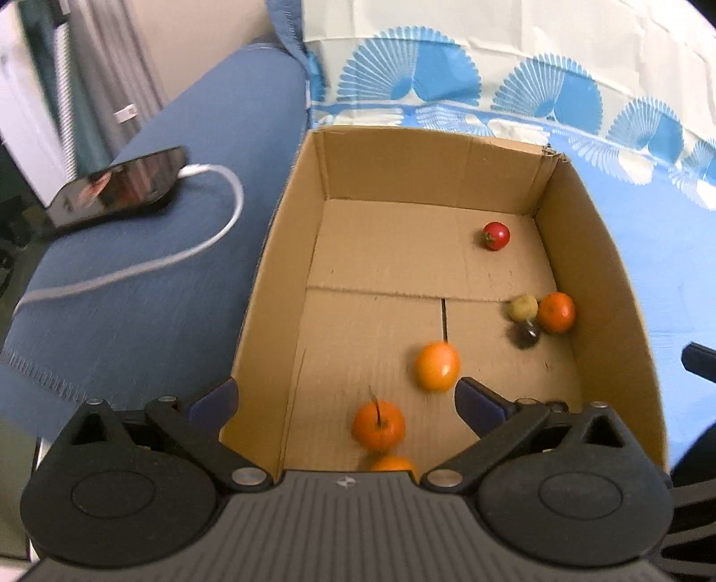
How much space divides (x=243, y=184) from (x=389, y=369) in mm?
213

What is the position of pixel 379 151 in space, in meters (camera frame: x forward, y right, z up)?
(0.329, 0.031, 0.156)

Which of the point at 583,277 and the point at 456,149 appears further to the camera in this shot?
the point at 456,149

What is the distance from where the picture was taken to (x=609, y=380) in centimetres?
20.6

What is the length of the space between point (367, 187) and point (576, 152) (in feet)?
1.491

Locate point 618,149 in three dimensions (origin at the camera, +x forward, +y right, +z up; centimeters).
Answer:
(49.6, 59.1, 32.8)

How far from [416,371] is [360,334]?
0.063m

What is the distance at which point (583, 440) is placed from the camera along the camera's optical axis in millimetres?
65

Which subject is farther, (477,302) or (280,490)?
(477,302)

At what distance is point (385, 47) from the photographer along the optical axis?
465 millimetres

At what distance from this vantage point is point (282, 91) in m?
0.411

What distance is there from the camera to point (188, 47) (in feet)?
2.006

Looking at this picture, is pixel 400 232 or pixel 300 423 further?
pixel 400 232

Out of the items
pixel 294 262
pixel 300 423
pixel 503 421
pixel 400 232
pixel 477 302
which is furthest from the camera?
pixel 400 232

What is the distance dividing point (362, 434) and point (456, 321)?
0.466ft

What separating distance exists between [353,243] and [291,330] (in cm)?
12.6

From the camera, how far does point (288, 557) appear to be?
1.55 inches

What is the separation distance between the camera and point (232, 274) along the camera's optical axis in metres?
0.262

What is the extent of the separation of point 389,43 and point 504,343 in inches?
20.75

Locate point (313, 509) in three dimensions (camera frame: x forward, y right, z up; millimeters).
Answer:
(51, -7, -38)

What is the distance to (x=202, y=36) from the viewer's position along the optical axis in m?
0.590

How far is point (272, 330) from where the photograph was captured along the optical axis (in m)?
0.233

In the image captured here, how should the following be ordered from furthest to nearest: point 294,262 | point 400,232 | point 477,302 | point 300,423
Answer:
point 400,232
point 477,302
point 294,262
point 300,423
